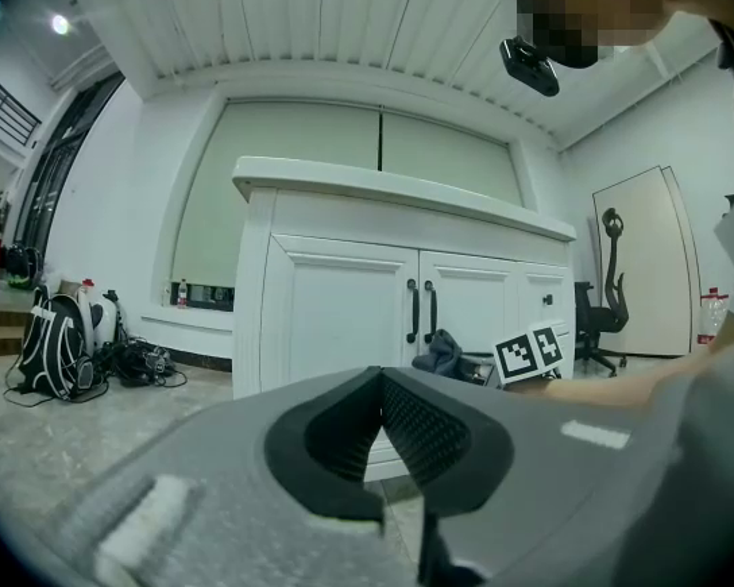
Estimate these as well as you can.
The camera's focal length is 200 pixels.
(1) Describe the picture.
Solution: A gripper's dark jaws point toward a white cabinet in a room with a tiled floor, with bags and cables on the left and an office chair on the right.
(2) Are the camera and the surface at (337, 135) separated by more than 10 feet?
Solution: no
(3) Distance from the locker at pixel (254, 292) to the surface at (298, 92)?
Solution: ~7.6 feet
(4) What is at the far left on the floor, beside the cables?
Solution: It is a black and white backpack.
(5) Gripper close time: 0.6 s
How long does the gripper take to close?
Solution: The gripper takes 0.6 s to close.
